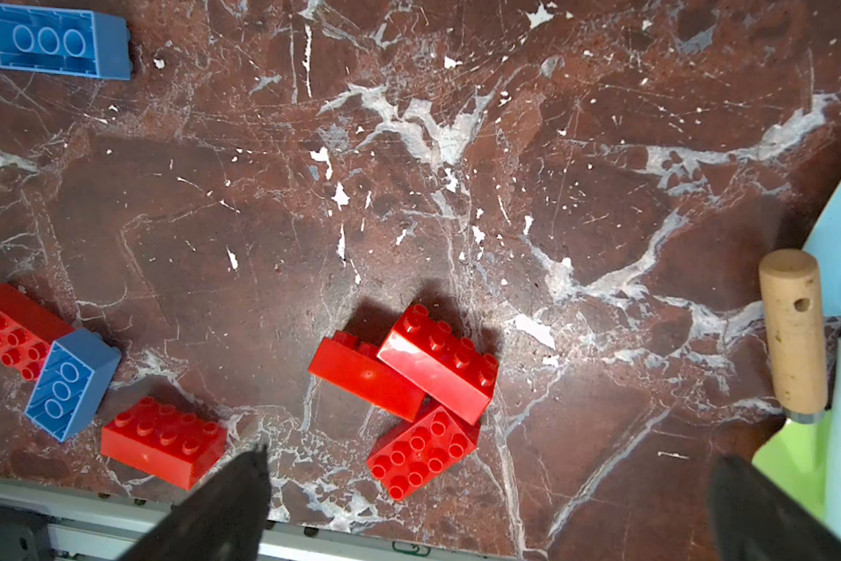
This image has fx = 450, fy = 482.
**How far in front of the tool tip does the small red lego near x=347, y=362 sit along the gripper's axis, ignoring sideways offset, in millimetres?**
It's 124mm.

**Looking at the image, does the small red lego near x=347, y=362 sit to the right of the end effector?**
no

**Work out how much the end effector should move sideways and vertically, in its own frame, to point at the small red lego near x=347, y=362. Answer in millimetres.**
It's 72mm left and 88mm down.

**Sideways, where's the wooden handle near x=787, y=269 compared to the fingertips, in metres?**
It's 0.136m right.

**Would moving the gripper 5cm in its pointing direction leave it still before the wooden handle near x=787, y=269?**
yes

